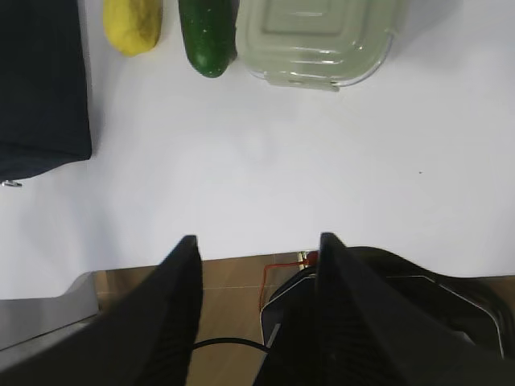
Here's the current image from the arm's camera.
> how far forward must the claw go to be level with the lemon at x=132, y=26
27.8cm or so.
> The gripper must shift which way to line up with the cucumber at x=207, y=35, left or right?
From what I can see, left.
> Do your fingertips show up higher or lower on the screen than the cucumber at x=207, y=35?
In the picture, the fingertips appear lower than the cucumber at x=207, y=35.
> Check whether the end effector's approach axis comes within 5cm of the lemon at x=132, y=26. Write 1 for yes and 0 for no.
0
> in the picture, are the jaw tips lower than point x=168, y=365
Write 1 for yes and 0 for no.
0.
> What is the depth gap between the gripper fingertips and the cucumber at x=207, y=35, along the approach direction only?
About 22.2cm.
